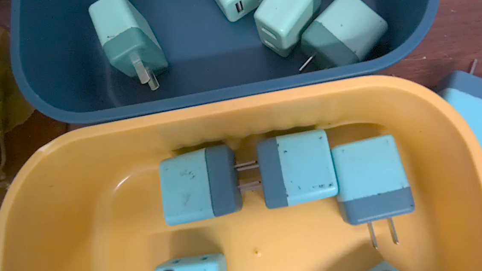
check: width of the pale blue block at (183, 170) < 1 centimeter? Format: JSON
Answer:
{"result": false}
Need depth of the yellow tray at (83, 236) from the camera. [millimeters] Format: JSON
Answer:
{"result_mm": 190}
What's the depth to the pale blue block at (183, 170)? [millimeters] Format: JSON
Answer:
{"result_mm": 182}
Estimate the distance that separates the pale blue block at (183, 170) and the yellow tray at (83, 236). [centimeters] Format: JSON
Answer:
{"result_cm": 8.1}
